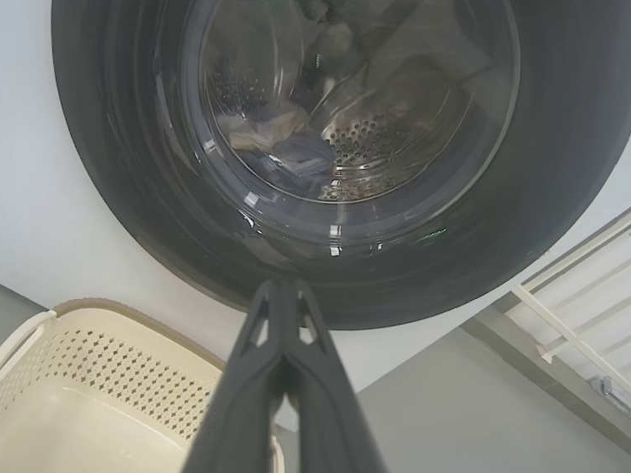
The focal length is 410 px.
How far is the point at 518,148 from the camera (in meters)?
0.351

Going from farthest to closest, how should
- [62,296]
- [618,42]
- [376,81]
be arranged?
[62,296] → [376,81] → [618,42]

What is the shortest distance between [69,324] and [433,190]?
39.9 centimetres

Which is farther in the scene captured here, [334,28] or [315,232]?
[315,232]

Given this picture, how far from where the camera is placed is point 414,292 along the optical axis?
1.354 feet

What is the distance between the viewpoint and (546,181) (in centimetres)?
35.4

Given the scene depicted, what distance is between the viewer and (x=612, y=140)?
326 millimetres

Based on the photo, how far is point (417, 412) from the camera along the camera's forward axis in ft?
2.937

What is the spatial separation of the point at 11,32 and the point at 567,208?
0.493 m

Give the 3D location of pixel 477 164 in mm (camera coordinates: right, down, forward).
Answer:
(148, -66, 376)

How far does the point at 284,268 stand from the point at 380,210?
0.118 m

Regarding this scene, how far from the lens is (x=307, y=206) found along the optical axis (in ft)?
1.459

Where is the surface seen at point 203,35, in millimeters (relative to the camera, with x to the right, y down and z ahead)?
(-93, -167, 323)

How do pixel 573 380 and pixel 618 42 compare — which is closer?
pixel 618 42

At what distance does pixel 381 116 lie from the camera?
1.305ft

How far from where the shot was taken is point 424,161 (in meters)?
0.404

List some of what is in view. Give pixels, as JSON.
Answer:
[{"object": "white barred railing", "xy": [630, 216]}]

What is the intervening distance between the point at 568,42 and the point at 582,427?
137.4 centimetres
